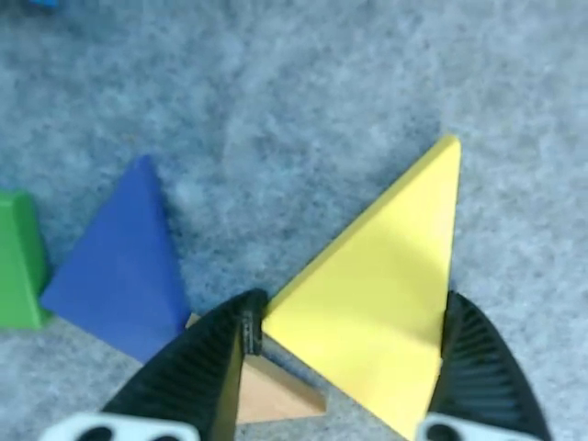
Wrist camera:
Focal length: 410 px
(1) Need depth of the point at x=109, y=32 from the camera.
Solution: Roughly 3.6 in from the viewpoint.
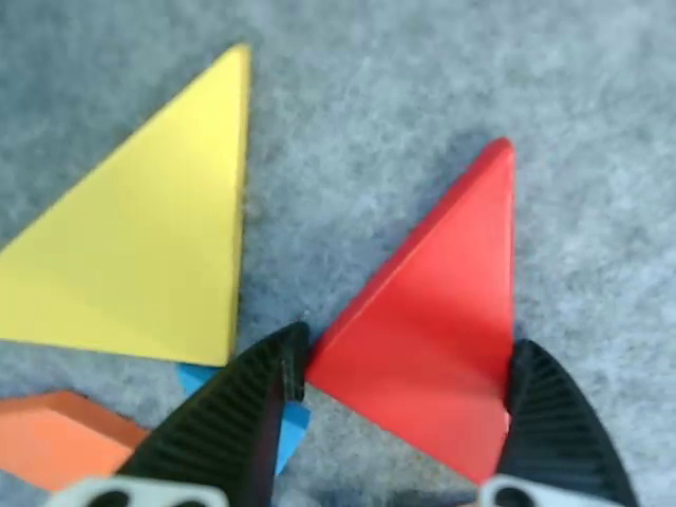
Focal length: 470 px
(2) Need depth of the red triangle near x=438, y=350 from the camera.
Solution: Roughly 4.2 in from the viewpoint.
